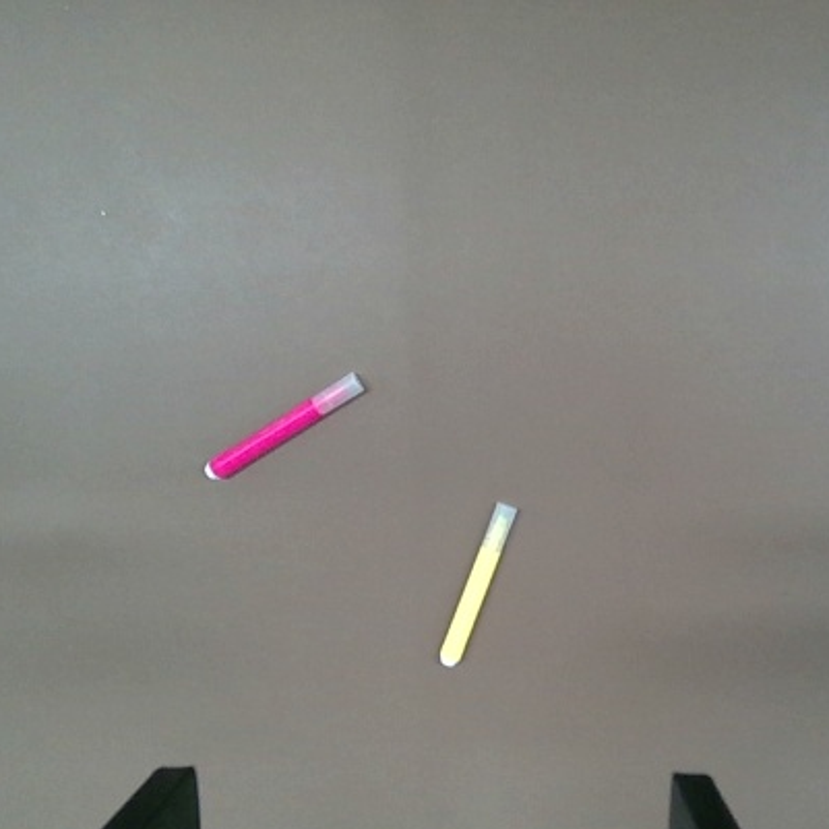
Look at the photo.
Operator: Suppose the robot is aiming for the yellow pen at (x=501, y=522) but is positioned above the magenta-pink pen at (x=331, y=397) by mistake. To fix this, should it move left or right?
Robot: right
Operator: In the picture, if the yellow pen at (x=501, y=522) slid a little to the right, would the sideways gap between the yellow pen at (x=501, y=522) and the magenta-pink pen at (x=331, y=397) widen?
Robot: yes
